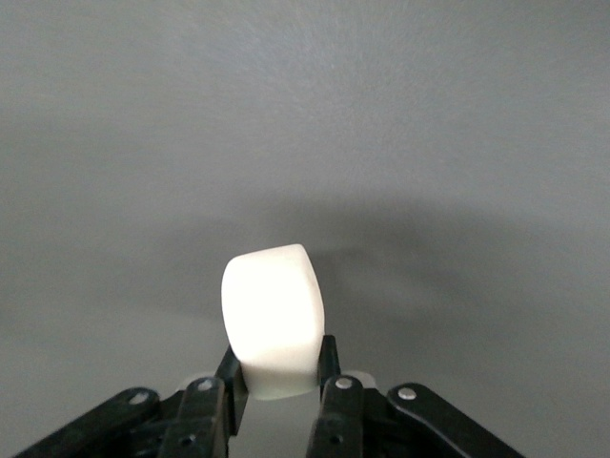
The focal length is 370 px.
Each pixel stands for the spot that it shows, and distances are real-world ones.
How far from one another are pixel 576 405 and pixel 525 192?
0.144m

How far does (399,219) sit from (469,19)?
0.346 ft

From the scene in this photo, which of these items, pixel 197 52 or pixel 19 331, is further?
pixel 19 331

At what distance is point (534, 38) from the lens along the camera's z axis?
18.0 centimetres

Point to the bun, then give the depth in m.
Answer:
(274, 320), 0.133 m

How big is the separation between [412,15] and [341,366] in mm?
204

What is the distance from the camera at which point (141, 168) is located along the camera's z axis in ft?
0.707

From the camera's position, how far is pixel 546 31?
0.178 m

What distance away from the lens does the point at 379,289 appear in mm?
221

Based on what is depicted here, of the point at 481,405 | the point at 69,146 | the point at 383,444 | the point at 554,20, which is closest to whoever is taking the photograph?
the point at 383,444

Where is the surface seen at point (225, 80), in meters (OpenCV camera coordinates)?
(-0.044, -0.082, 0.198)

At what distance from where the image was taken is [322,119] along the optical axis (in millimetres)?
199

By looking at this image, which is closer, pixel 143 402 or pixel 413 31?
pixel 143 402

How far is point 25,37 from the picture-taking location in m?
0.202

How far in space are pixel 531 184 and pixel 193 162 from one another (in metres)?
0.188

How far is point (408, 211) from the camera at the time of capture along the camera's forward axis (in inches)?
8.18

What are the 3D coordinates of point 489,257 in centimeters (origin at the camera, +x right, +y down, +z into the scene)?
(10.4, 1.4, 21.0)

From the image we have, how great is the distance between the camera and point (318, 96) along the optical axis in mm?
196
